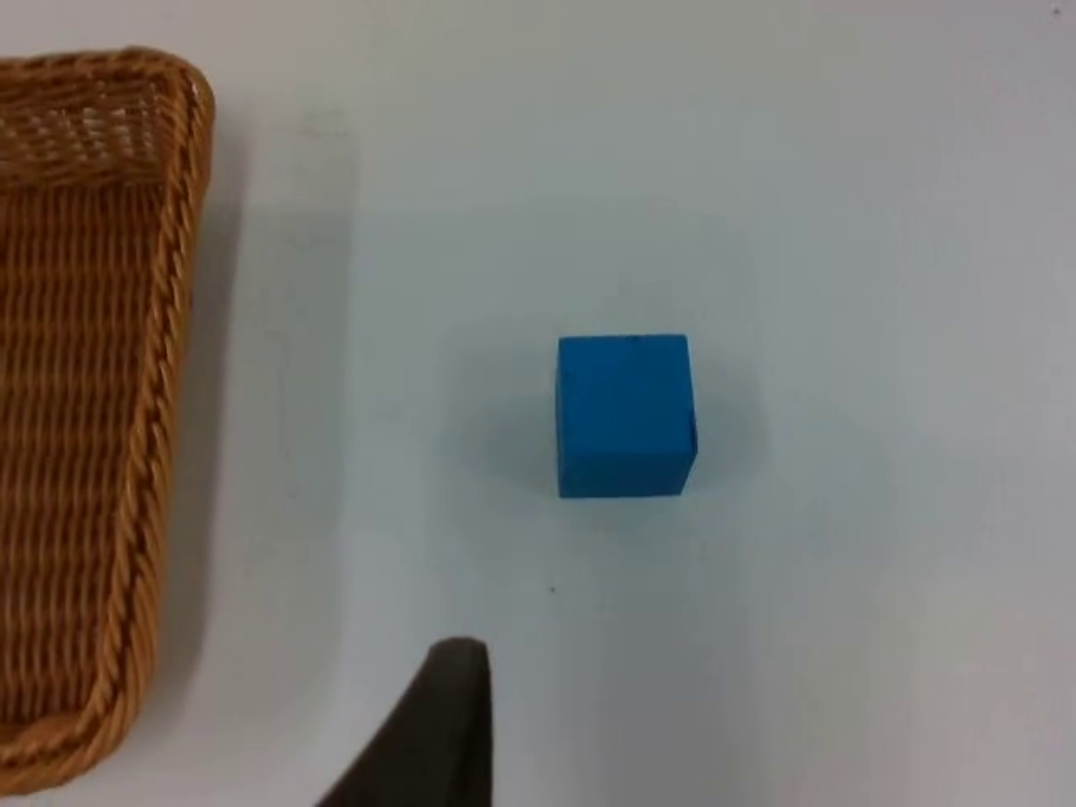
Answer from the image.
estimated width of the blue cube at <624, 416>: 5.1 centimetres.
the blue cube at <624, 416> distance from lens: 37.6 centimetres.
